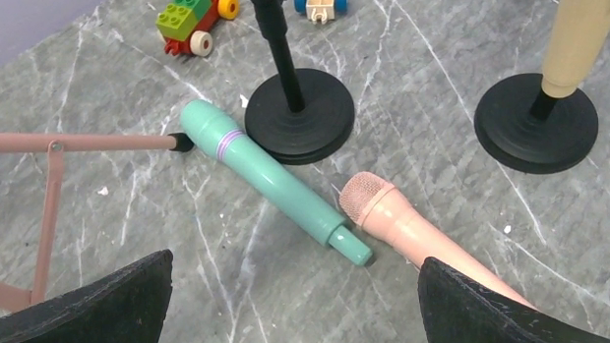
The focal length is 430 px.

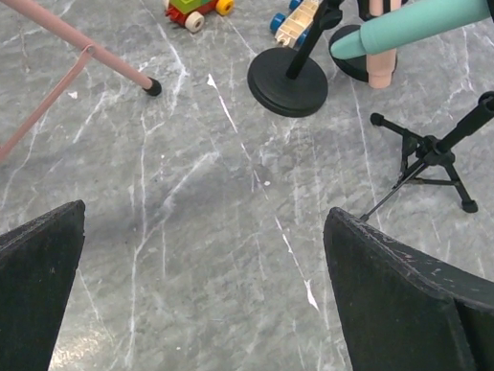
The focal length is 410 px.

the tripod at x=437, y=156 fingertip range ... 39.8 cm
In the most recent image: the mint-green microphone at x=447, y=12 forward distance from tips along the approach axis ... 20.9 cm
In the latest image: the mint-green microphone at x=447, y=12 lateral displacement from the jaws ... 17.9 cm to the right
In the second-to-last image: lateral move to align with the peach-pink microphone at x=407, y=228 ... 8.3 cm to the right
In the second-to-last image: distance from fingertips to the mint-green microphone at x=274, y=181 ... 24.2 cm
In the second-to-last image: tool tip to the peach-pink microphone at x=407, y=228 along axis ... 12.9 cm
